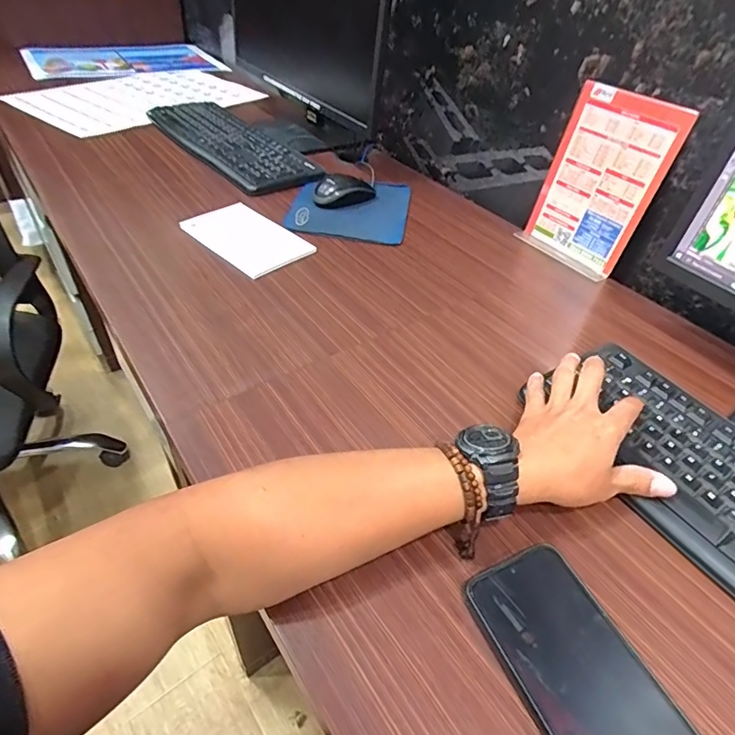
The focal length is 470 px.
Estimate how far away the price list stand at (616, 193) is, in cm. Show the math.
Edges: (649, 96), (559, 262)
True size ≈ 25.4 cm
Apparent size = √((649 − 559)² + (262 − 96)²) = 189 px
Distance = focal length × true size / apparent size = 470 × 25.4 / 189 = 63.2 cm
